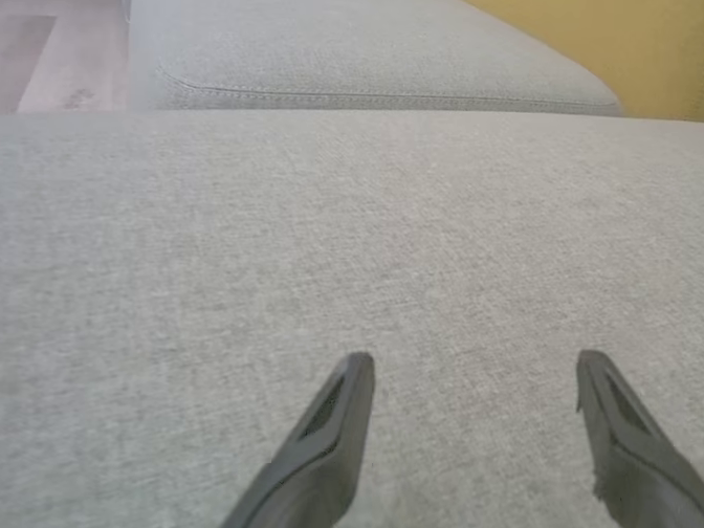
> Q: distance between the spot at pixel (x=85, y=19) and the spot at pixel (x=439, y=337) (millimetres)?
2204 mm
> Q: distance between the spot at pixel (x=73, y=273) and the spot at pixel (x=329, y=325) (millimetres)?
75 mm
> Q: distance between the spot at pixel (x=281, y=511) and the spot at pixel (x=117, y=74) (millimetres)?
1665 mm
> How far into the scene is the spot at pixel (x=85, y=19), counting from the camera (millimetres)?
1994 mm
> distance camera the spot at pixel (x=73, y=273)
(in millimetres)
167 mm
